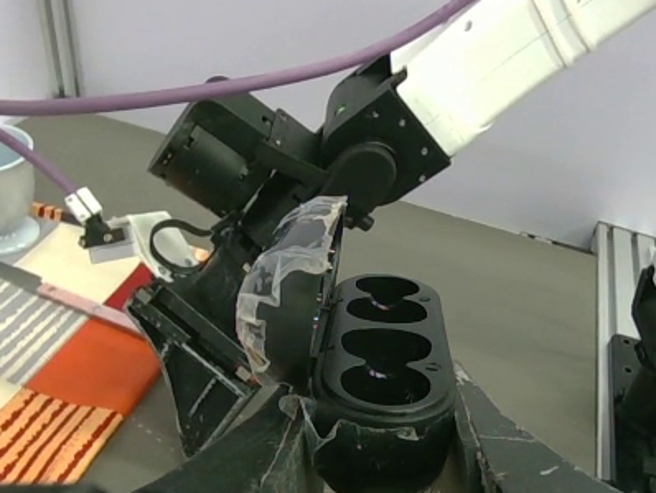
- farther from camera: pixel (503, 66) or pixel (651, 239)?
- Pixel (651, 239).
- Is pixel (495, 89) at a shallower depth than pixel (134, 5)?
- Yes.
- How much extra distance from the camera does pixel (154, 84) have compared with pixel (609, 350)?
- About 28.7 cm.
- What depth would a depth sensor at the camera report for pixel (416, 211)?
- About 76.0 cm.
